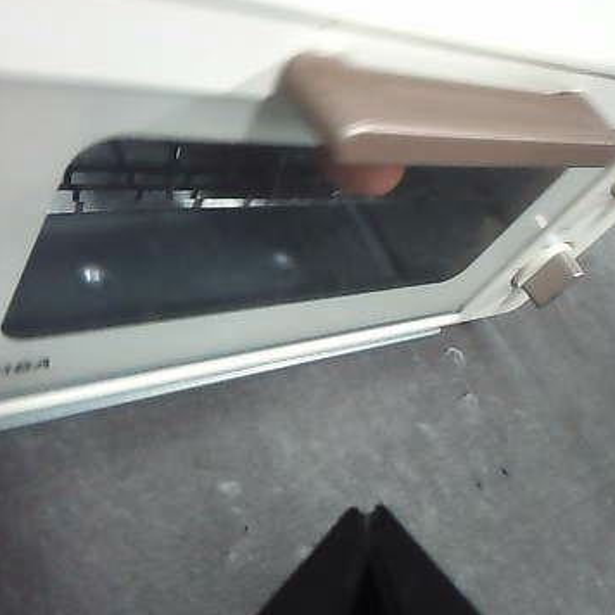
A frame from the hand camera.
how do i move the hand so it points straight at the cream toaster oven, left/right and up/down
Options: 0.011 m to the right and 0.060 m up | 0.011 m to the right and 0.060 m down
0.011 m to the right and 0.060 m up
What distance along the pointing axis separates the jaws from the cream toaster oven?
Options: 0.066 m | 0.119 m | 0.037 m
0.119 m
